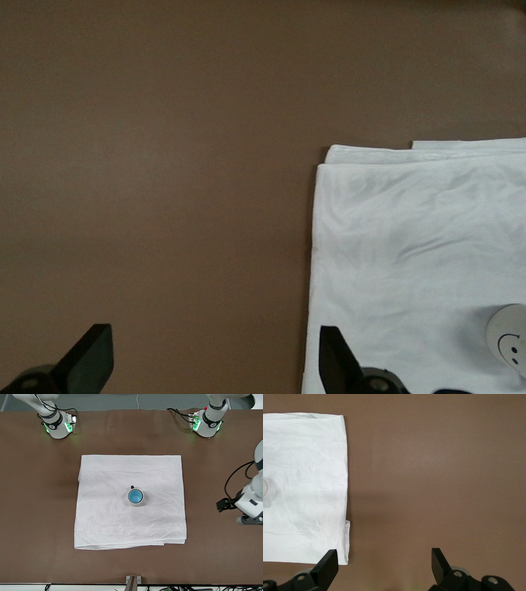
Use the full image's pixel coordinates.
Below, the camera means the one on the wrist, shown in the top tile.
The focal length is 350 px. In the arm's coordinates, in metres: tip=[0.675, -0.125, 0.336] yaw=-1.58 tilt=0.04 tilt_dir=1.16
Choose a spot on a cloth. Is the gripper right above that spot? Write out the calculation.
Cloth: pixel (417, 266)
Spot straight below the gripper: (239, 241)
Gap right in the picture: about 0.248 m
Gap up in the picture: about -0.039 m
Picture right, in the arm's axes = (cos(yaw), sin(yaw)) = (cos(-1.58), sin(-1.58)) = (-0.009, -1.000)
Picture up, in the arm's axes = (-sin(yaw), cos(yaw)) = (1.000, -0.009)
Move = gap right * picture right + gap up * picture up = 0.248 * (-0.009, -1.000) + (-0.039) * (1.000, -0.009) = (-0.041, -0.248) m
Target = tip + move = (0.675, -0.125) + (-0.041, -0.248) = (0.634, -0.373) m
Distance to move = sqrt((-0.041)^2 + (-0.248)^2) = 0.251 m
Lined up (within 0.02 m)? 0.251 >= 0.02, so no
